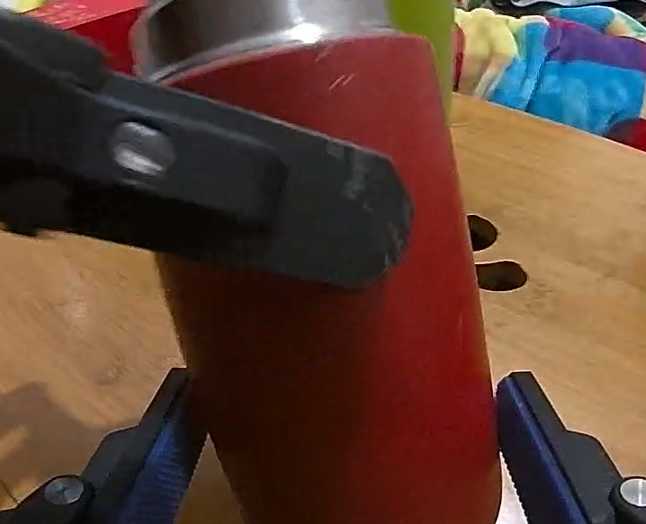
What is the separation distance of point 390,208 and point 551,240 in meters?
0.17

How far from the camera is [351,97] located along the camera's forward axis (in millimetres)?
81

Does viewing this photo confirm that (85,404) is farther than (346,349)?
Yes

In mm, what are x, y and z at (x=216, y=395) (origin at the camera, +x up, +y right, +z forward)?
(-24, -19, 98)

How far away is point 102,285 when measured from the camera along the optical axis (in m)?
0.22

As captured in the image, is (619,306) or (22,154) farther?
(619,306)

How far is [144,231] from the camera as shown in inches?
2.44

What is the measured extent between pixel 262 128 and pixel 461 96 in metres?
0.31

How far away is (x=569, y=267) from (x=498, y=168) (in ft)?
0.26

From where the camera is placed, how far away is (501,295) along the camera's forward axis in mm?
205

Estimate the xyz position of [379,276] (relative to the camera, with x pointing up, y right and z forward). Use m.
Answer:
(-0.002, 0.008, 0.079)

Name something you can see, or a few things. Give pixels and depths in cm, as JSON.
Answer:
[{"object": "red cup", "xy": [348, 350], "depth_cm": 8.6}]

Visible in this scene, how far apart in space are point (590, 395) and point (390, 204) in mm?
130

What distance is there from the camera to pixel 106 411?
6.85 inches

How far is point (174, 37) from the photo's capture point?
0.286 ft

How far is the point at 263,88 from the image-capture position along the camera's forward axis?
0.261 ft

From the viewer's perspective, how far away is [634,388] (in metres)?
0.17

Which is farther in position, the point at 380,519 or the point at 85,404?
the point at 85,404
